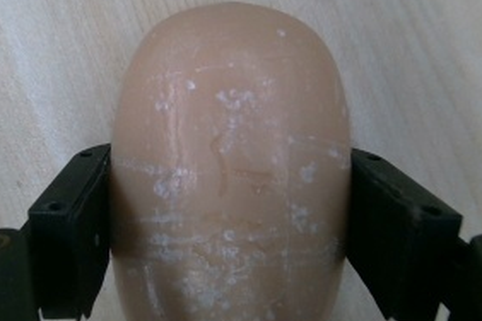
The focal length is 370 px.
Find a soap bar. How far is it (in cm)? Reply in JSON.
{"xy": [229, 173], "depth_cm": 7.0}
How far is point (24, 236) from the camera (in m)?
0.066
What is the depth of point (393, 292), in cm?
7.0
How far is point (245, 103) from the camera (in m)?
0.071
